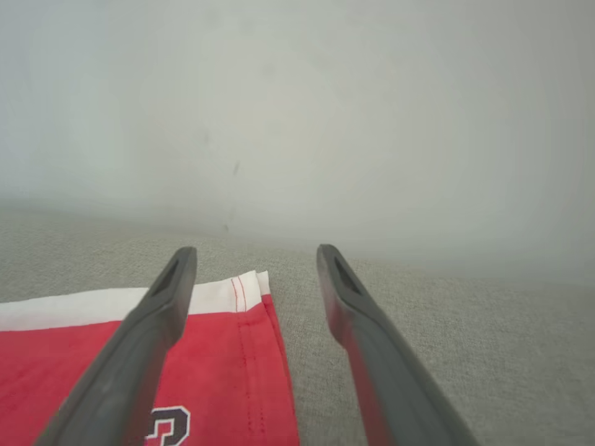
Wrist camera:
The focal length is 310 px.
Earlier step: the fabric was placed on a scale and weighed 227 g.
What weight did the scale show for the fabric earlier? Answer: The scale showed 227 g.
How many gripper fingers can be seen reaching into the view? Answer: Two fingers
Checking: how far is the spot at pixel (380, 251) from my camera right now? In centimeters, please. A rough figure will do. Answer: About 38 cm.
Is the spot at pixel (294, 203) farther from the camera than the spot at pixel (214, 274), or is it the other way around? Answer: The spot at pixel (294, 203), it's more distant.
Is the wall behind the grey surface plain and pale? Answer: Yes, the wall in the background is plain and pale.
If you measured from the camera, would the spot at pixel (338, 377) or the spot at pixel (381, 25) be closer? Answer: It's the spot at pixel (338, 377).
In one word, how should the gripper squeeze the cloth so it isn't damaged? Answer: Gently
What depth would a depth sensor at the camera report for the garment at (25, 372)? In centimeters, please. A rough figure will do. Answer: I'd say 13 cm.
